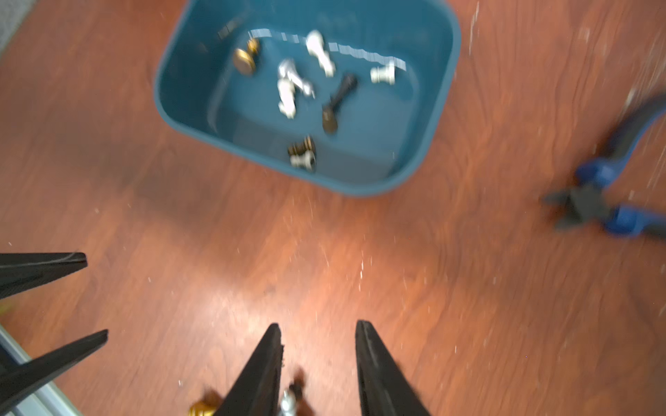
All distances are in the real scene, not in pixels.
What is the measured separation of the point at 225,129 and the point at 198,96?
1.69 inches

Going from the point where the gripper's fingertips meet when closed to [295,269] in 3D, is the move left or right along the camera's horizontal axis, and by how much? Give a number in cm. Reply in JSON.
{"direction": "left", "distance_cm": 2.8}

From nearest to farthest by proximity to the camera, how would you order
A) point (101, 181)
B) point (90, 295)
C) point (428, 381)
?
point (428, 381) < point (90, 295) < point (101, 181)

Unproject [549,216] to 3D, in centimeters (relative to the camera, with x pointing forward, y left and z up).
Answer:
(19.8, -19.3, -0.9)

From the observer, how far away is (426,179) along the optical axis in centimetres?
22.0

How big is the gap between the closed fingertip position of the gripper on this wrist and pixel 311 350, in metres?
0.141

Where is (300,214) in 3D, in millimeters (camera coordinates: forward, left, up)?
(237, 22, -9)

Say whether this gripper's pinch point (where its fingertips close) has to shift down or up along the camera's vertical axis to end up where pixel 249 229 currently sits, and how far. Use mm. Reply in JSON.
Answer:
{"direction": "up", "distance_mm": 27}

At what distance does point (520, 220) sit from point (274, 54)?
291mm

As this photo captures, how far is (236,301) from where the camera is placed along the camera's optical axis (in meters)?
0.234

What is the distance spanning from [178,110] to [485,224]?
11.99 inches

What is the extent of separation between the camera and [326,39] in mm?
253

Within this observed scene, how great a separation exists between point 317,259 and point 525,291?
17.8 cm

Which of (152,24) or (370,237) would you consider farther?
(152,24)

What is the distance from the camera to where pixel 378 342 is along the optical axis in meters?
0.080

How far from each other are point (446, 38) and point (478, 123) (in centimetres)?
8.1

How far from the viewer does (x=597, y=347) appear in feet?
0.591

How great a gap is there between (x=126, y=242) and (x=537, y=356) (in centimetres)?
41.4

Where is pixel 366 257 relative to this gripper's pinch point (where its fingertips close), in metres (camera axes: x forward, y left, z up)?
(0.124, -0.040, 0.005)

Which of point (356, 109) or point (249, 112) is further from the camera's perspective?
point (249, 112)

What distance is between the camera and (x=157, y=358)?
240 millimetres

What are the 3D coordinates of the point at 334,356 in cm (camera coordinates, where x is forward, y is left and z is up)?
(21.0, -1.0, -12.7)

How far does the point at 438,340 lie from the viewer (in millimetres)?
199

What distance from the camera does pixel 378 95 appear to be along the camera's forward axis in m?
0.238

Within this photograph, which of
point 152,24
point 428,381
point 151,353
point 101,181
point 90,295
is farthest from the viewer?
point 152,24

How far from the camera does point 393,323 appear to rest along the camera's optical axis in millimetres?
207

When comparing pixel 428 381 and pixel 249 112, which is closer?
pixel 428 381
